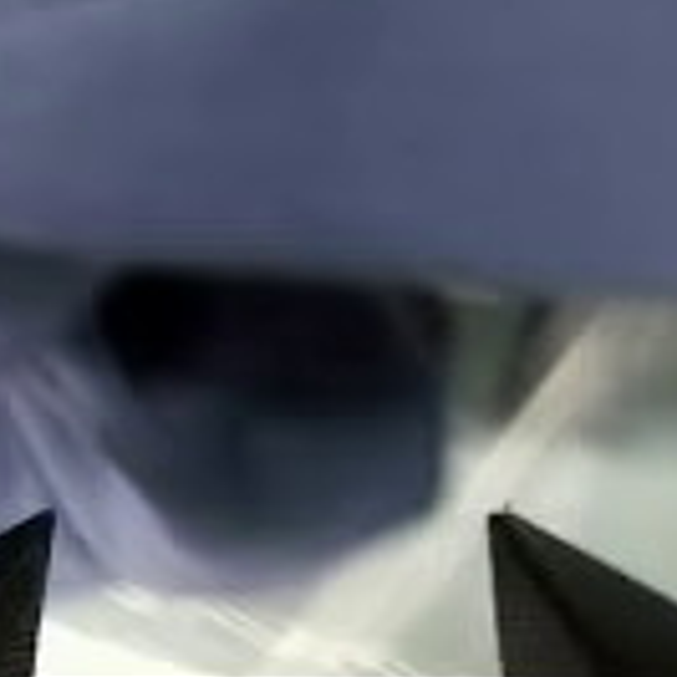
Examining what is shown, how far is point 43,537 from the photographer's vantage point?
18.4cm

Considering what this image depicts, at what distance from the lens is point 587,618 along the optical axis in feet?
0.518

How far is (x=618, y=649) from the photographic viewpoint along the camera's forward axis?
0.149 metres

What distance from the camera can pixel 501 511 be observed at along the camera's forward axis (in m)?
0.192
